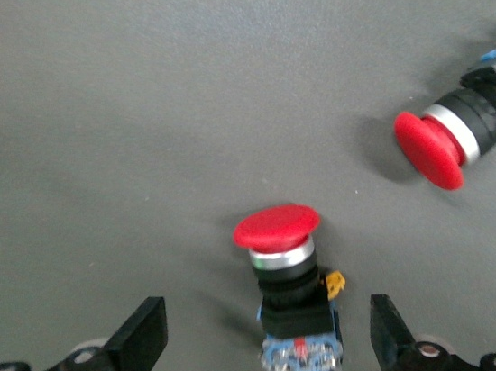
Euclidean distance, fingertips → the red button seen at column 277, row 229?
4.9cm
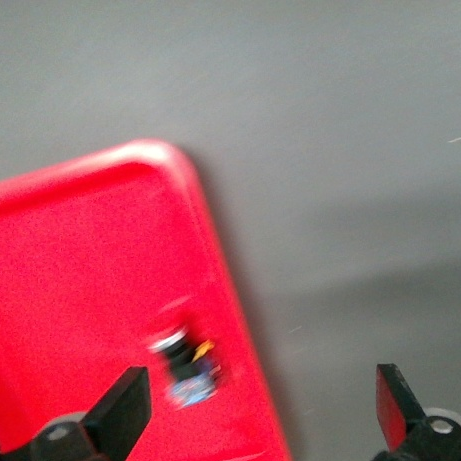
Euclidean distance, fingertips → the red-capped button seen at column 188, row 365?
19.9cm
